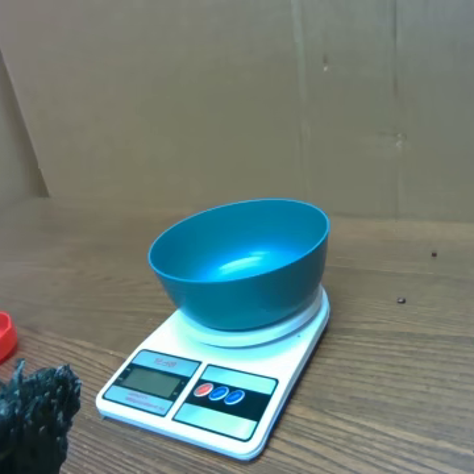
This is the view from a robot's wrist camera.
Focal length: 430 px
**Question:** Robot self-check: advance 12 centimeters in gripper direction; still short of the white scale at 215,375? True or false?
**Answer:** true

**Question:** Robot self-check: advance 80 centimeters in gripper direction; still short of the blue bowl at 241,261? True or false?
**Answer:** false

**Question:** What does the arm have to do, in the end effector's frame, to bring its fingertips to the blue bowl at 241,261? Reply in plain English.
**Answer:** In the end effector's own frame, reaching the blue bowl at 241,261 takes a move of 5.3 centimeters left, 15.1 centimeters down and 34.5 centimeters forward.

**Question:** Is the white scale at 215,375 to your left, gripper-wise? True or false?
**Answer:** true

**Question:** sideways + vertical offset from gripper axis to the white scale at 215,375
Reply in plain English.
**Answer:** To center the white scale at 215,375 on the tool axis, the gripper moves 6.1 centimeters left and 18.0 centimeters down.

